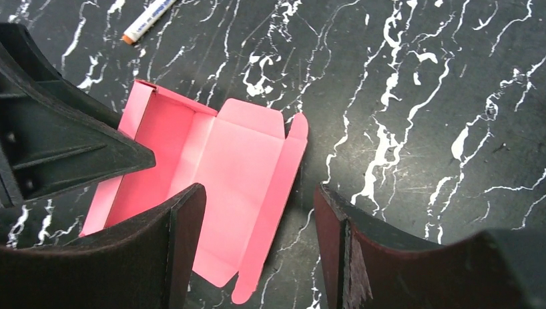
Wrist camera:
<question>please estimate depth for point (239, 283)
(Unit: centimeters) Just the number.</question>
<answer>24.0</answer>
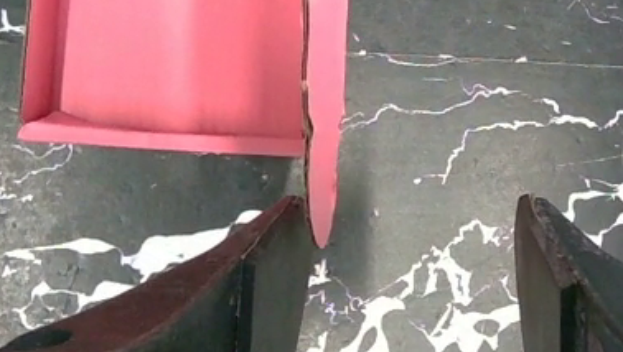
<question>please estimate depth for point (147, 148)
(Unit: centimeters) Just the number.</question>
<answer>23.3</answer>
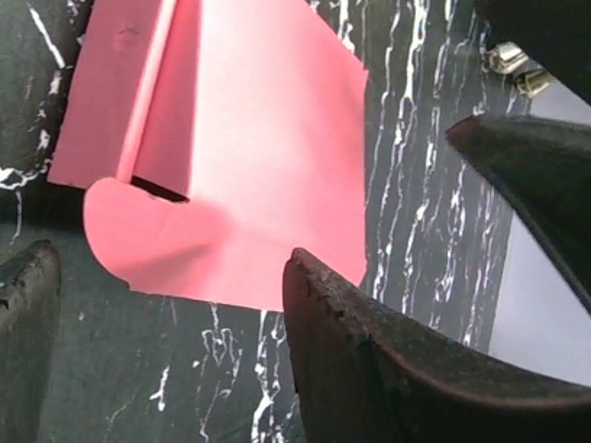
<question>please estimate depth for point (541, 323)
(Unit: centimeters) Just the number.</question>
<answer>75.6</answer>
